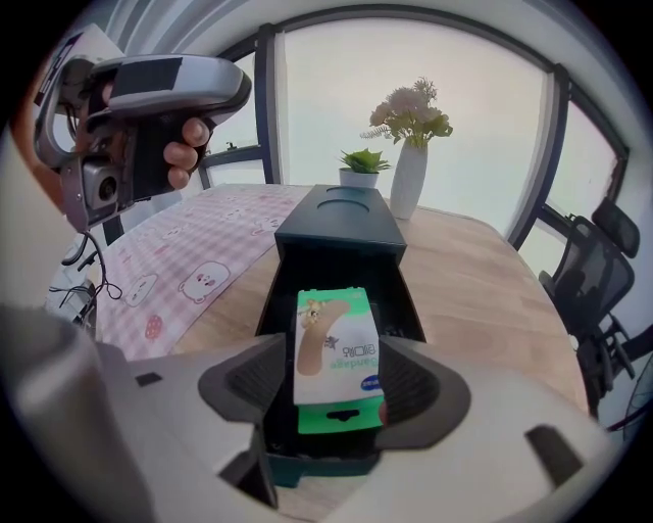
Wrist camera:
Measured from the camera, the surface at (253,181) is 1.05 metres away.
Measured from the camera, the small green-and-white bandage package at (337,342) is 0.12 metres away.
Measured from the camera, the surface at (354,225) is 0.19 metres away.
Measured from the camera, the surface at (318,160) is 0.89 metres away.
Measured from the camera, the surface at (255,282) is 0.20 metres away.
